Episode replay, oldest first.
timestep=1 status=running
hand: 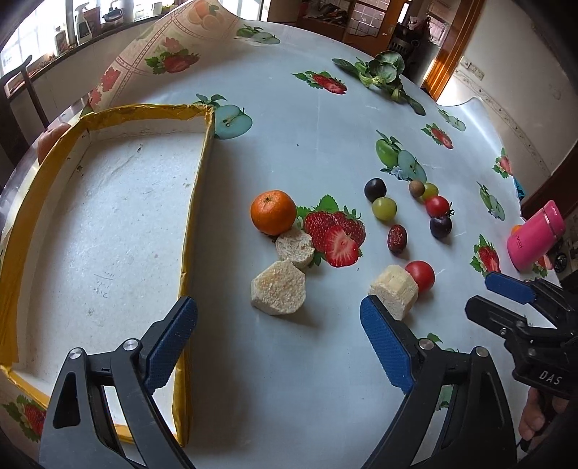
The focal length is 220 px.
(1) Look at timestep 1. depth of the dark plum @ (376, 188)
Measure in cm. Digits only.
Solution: 20.6
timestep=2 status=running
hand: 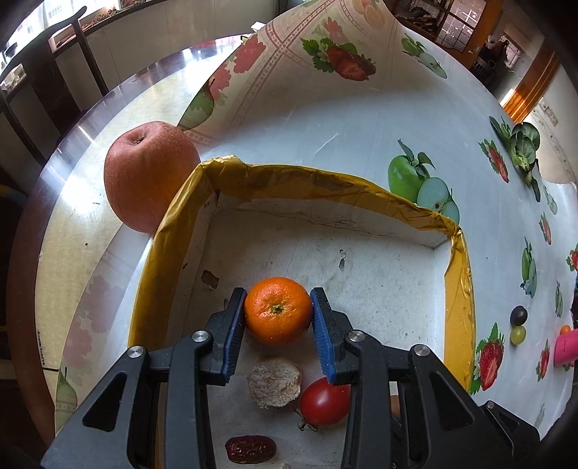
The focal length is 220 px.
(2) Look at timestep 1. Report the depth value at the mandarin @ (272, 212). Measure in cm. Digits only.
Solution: 16.1
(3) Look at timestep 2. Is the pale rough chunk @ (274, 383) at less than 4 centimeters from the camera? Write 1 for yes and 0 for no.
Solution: 0
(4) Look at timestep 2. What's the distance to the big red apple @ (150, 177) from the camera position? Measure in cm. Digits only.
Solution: 10.2
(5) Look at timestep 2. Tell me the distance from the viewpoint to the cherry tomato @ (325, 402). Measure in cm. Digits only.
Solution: 8.8
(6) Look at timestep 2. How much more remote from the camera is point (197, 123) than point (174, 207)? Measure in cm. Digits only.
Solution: 6.6
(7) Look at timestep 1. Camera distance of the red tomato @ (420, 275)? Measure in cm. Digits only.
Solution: 16.0
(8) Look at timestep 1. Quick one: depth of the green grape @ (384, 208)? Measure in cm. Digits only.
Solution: 19.9
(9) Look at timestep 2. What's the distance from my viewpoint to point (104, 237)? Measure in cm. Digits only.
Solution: 16.6
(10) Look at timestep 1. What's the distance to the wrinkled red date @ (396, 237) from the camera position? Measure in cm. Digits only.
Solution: 18.4
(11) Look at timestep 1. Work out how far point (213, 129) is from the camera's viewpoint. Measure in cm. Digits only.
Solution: 20.9
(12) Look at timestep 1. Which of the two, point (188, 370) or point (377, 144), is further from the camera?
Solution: point (377, 144)
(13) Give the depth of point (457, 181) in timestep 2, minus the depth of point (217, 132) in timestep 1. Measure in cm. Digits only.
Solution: -6.1
